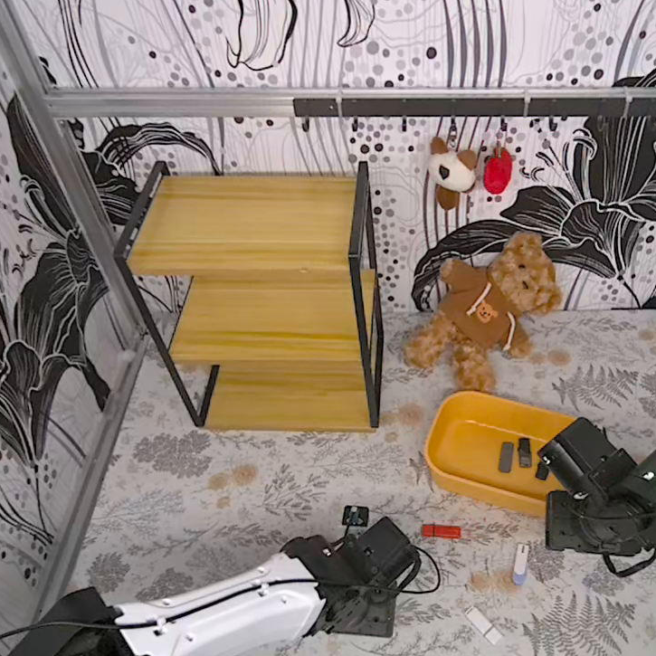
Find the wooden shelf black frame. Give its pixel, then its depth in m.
(261, 298), 1.023 m
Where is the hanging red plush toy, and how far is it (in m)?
(499, 167), 0.959 m
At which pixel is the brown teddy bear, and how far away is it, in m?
(488, 310), 1.122 m
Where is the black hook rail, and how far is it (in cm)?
(301, 106), 92.1 cm
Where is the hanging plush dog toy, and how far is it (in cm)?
(454, 173), 96.3 cm
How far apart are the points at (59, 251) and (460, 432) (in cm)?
68.0
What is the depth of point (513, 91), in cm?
94.7
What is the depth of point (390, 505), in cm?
99.3
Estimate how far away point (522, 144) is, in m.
1.020
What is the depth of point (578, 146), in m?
1.024
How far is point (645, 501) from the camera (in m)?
0.568
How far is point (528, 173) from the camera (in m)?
1.062
